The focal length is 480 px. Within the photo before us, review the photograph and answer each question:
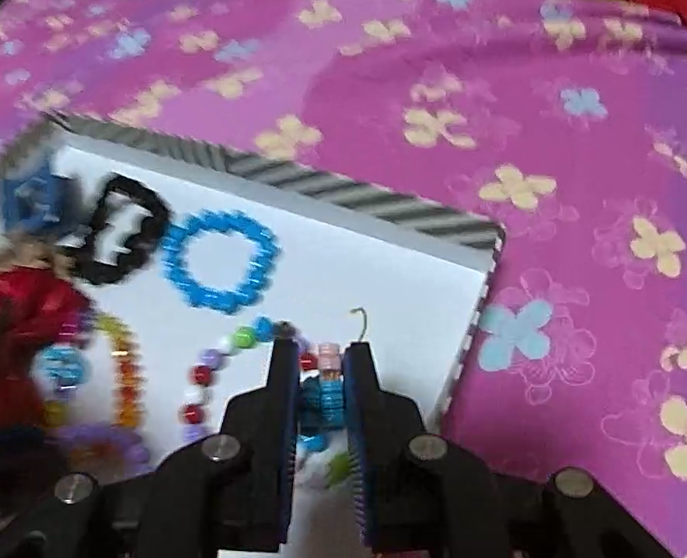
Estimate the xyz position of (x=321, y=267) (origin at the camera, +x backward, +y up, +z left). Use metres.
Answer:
(-0.233, 0.005, 0.011)

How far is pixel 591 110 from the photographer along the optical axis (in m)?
0.292

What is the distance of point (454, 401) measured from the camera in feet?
0.628

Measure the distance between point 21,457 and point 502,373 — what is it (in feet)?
0.620

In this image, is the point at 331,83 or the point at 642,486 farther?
the point at 331,83

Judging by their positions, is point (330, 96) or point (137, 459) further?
point (330, 96)

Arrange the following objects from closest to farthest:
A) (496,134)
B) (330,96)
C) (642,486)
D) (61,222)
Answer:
(642,486) → (61,222) → (496,134) → (330,96)

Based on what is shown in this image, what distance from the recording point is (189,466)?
7.6cm

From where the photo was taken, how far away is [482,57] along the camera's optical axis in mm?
323

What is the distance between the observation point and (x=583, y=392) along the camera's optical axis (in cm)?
18.5

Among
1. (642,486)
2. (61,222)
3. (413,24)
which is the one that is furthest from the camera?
(413,24)

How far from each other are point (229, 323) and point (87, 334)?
0.079m

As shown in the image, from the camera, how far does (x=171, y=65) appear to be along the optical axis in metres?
0.386

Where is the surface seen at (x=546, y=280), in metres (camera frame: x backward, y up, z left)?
(-0.220, -0.002, -0.100)

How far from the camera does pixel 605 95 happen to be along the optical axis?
0.990 ft

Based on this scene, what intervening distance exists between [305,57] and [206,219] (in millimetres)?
178

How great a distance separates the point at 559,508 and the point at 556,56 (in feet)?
1.180

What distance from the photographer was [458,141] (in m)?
0.284

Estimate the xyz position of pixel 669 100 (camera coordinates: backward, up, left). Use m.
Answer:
(-0.296, 0.134, -0.265)

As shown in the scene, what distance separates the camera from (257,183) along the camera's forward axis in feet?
0.814

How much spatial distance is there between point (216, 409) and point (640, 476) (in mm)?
185

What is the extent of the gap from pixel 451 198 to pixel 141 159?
0.195m

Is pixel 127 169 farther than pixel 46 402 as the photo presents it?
Yes
